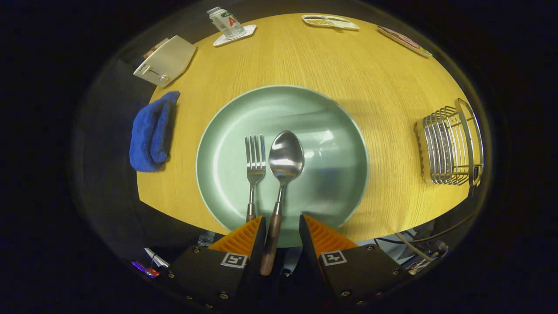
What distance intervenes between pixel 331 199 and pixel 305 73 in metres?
0.20

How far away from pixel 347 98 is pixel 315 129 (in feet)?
0.24

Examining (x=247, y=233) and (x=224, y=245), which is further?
(x=247, y=233)

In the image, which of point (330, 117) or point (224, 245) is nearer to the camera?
point (224, 245)

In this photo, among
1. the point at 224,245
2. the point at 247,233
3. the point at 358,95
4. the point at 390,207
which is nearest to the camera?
the point at 224,245

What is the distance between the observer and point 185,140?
0.20m

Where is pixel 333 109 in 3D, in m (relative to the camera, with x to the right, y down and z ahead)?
(0.051, -0.063, 0.130)

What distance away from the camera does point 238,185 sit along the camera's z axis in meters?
0.16

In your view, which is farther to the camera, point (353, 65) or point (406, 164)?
point (353, 65)

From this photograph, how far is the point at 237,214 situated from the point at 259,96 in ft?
0.53

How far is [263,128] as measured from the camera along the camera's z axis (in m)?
0.16

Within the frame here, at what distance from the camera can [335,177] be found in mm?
138

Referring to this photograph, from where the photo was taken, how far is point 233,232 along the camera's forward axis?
10.2 cm

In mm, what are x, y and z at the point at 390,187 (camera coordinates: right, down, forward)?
(127, 34, 131)

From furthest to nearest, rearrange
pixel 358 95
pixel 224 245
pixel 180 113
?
pixel 180 113
pixel 358 95
pixel 224 245

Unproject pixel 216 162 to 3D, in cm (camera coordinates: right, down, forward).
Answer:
(-8.5, 0.0, 16.8)

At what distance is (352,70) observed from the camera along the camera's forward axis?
15.9cm

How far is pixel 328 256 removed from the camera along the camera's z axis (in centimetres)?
6.3

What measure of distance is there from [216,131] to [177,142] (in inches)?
4.34

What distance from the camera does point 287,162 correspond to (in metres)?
0.15

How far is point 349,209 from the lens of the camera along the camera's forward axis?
11.6cm

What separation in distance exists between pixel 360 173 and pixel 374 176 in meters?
0.04
